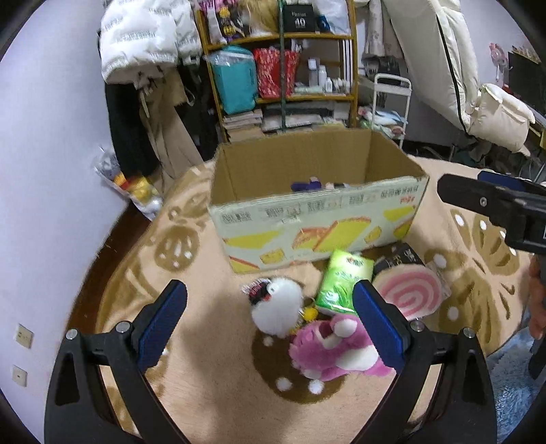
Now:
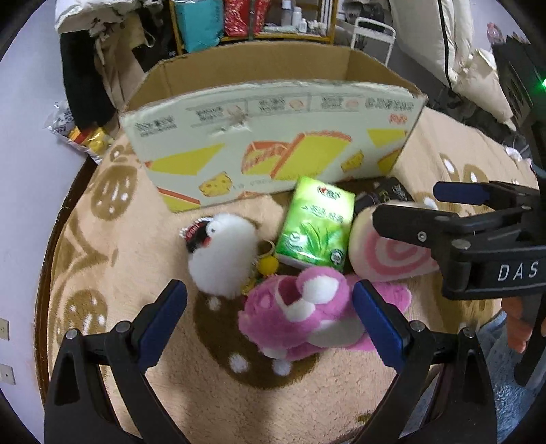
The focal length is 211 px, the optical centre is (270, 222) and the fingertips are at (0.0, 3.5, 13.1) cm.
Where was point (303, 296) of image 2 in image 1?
[334, 332]
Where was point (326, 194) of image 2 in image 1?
[353, 262]
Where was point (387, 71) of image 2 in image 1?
[400, 153]
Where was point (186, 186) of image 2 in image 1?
[251, 256]
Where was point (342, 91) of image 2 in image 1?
[363, 191]
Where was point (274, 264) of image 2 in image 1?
[314, 313]
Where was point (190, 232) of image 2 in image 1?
[254, 290]
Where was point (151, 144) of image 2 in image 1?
[231, 228]
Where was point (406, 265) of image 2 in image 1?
[408, 310]
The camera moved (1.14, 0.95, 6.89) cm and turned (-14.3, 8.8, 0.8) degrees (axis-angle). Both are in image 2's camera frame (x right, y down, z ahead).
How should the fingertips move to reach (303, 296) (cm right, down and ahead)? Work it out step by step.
Match in image 1: (334, 332)
Lens distortion: too large to triangulate
Depth: about 10.8 cm
Right of the camera: about 1.8 cm
Down from the camera: about 4.0 cm
From the fingertips = (right, down, depth) - fingertips = (1.8, 4.0, 10.8) - (0.0, 3.5, 13.1) = (1.8, 0.5, -2.3) cm
If I closed now, would that point be between the fingertips? yes
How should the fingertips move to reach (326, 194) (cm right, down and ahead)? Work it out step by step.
Match in image 1: (353, 262)
Lens distortion: too large to triangulate
Depth: about 16.7 cm
Right of the camera: about 4.6 cm
Down from the camera: about -2.3 cm
From the fingertips = (right, down, depth) - fingertips = (4.6, -2.3, 16.7) - (0.0, 3.5, 13.1) = (4.6, -5.8, 3.6) cm
If I closed now, would that point be between the fingertips? no
